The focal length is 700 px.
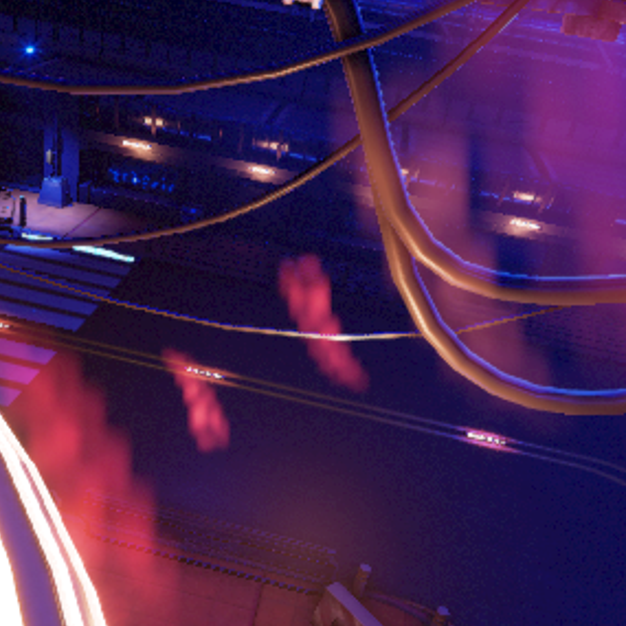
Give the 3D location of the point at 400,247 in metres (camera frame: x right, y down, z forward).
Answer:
(0.65, -0.48, 5.50)

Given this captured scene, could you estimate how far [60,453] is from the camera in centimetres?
1567

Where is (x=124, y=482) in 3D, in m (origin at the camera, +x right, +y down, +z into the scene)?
(-4.29, 3.85, 15.28)

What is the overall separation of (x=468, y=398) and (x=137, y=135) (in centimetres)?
1656

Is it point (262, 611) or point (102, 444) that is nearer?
point (262, 611)

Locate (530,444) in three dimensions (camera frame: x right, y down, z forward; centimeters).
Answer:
(594, 373, 1987)

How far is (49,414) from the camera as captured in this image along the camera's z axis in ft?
55.3

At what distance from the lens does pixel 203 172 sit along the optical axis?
27857mm

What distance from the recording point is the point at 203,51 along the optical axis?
26.2 meters

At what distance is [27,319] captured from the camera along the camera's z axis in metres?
20.6

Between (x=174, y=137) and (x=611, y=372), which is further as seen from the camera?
(x=174, y=137)

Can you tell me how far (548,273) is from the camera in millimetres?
28772

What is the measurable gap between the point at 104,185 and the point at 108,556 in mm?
19522

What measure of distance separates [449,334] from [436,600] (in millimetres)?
10155

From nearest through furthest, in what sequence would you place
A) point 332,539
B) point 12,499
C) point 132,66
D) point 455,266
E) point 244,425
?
point 12,499 < point 455,266 < point 332,539 < point 244,425 < point 132,66

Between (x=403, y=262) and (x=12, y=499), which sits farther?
(x=403, y=262)

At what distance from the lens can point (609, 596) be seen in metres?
15.3

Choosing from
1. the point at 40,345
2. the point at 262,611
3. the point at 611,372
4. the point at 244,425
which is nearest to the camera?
the point at 262,611

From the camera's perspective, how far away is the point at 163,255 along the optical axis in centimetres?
2595

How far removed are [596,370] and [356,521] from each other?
12.7 metres

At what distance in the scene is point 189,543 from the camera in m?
14.1

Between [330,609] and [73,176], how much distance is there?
2191 cm

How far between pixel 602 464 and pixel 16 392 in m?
15.8
